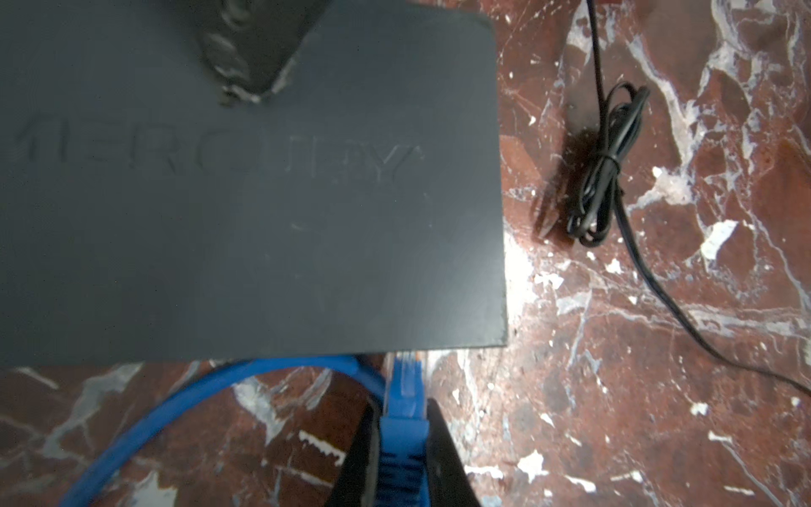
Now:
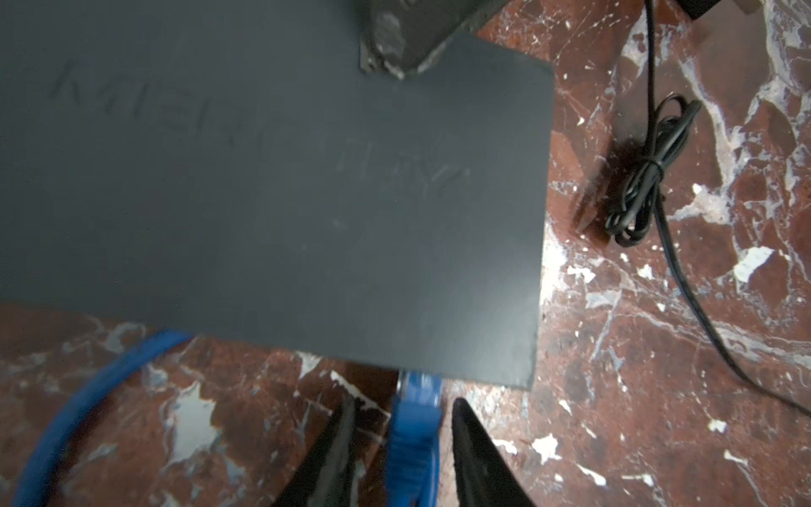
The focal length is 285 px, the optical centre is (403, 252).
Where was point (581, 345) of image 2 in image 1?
[557, 354]
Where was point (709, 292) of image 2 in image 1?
[679, 276]
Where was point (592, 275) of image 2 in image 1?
[560, 280]
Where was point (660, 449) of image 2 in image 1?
[646, 443]
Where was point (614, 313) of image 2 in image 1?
[586, 315]
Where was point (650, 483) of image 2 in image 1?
[639, 479]
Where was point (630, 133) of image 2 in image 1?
[583, 125]
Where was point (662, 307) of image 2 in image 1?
[634, 300]
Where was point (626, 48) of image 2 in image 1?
[571, 36]
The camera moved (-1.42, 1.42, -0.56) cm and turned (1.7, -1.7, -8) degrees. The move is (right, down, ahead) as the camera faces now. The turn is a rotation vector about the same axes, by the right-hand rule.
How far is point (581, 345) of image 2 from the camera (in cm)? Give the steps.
In image 1: (557, 354)
Lens distortion: small
Without the rotation = (557, 354) rotated by (-1.7, 1.7, 8) degrees = (553, 387)
Disparity in y = 387 - 345 = 42 px
Pixels from centre = 387 - 252 = 135 px
Depth = (focal length × move down - pixels from centre × move ahead) / disparity = (285 × 1.42 - 135 × (-0.56)) / 42 = (404.7 - (-75.6)) / 42 = 480.3 / 42 = 11.4 cm
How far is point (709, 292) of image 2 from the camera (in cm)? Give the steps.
In image 1: (679, 276)
Lens distortion: small
Without the rotation = (679, 276) rotated by (-1.7, 1.7, 8) degrees = (690, 326)
Disparity in y = 326 - 292 = 34 px
Pixels from centre = 326 - 252 = 74 px
Depth = (focal length × move down - pixels from centre × move ahead) / disparity = (285 × 1.42 - 74 × (-0.56)) / 34 = (404.7 - (-41.44)) / 34 = 446.14 / 34 = 13.1 cm
